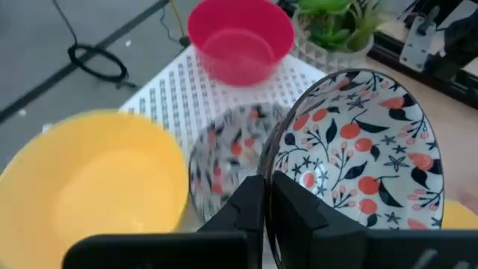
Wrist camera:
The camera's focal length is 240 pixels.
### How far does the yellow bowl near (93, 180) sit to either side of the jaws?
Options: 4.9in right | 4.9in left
4.9in left

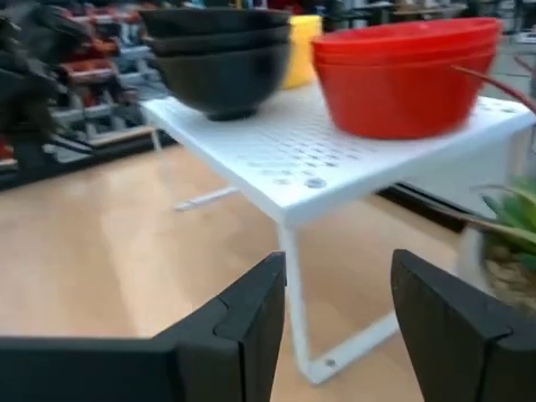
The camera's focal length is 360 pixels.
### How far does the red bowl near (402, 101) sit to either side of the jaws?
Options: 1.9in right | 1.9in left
1.9in right

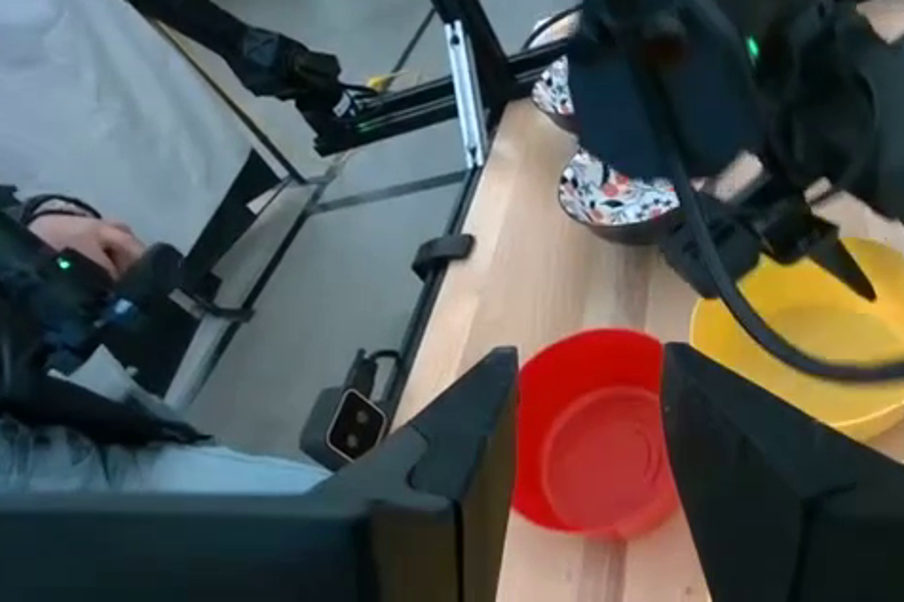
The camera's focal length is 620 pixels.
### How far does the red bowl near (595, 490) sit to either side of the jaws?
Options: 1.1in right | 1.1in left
1.1in right

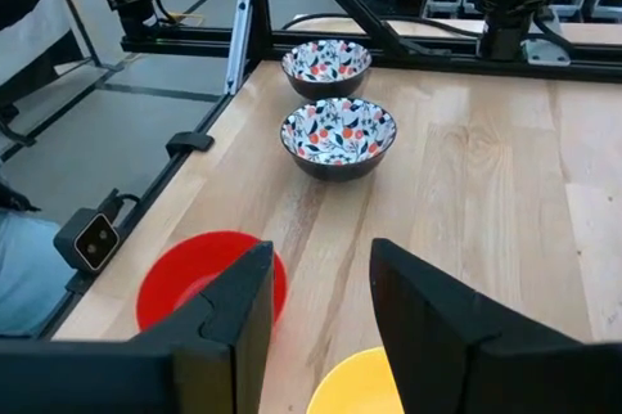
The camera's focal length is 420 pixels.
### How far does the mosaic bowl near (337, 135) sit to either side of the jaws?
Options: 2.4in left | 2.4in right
2.4in right

